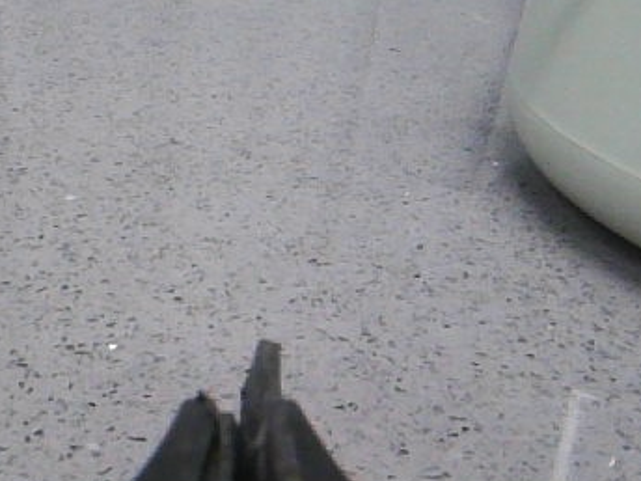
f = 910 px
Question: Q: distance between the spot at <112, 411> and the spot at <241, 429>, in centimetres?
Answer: About 10.1 cm, straight-line.

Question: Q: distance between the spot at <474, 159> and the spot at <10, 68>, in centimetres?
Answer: About 21.3 cm, straight-line.

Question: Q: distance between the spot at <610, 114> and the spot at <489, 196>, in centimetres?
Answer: About 7.0 cm, straight-line.

